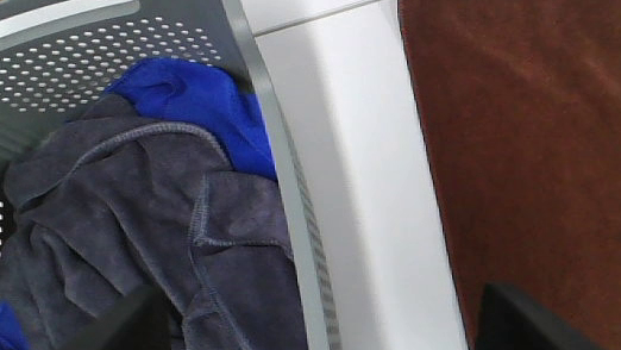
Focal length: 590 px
Operator: Does the grey perforated basket at <12, 86> lie left or right of the jaws? Use a full sentence.
Robot: Relative to the gripper, the grey perforated basket at <12, 86> is on the left.
Operator: What's the approach-axis offset to the grey perforated basket at <12, 86> from the fingertips, in centimeters? Use a full sentence.
Robot: Looking down the gripper's axis, the fingertips are behind the grey perforated basket at <12, 86> by 33.0 centimetres.
